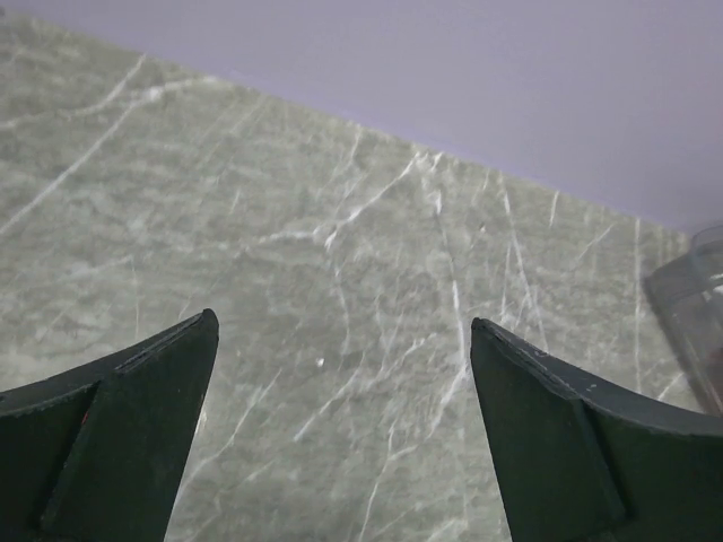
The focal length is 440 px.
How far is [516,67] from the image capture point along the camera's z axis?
1.410ft

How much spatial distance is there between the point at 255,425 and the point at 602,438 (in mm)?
315

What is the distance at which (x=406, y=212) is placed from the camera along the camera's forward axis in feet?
1.568

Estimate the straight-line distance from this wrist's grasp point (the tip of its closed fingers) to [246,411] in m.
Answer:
0.232

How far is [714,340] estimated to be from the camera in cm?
55.9

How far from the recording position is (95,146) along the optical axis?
14.88 inches

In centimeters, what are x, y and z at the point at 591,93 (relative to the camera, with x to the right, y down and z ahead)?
(23.9, -18.7, 45.2)

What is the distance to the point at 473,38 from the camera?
0.406m

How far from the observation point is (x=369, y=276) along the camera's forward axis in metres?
0.432

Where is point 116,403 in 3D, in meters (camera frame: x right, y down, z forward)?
(-0.050, 0.026, 0.089)

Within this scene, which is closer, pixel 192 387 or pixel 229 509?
pixel 192 387

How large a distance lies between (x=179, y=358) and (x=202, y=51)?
410 mm

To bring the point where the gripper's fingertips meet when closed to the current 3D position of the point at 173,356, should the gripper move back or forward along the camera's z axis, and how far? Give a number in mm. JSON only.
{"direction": "back", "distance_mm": 34}

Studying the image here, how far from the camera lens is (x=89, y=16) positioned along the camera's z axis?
0.403 meters

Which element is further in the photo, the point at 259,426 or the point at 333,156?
the point at 333,156

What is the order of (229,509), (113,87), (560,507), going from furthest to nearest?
(113,87), (229,509), (560,507)

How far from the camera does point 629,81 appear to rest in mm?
437

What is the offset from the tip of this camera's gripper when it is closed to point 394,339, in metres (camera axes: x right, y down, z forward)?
(0.039, 0.044, 0.268)

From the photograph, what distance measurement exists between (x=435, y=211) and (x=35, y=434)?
457mm

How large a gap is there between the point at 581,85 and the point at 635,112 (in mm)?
79

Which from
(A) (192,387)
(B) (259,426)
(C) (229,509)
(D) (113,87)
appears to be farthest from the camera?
(D) (113,87)

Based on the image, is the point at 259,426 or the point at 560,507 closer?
the point at 560,507

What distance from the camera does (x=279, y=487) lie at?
33.5cm

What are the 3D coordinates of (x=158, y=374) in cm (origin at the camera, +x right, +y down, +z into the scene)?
(-4.9, 2.5, 10.7)

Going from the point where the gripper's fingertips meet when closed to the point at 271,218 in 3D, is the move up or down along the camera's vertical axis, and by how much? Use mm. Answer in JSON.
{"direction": "up", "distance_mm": 70}

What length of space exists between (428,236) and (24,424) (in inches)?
17.14

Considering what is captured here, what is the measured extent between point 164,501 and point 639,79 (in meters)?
0.524
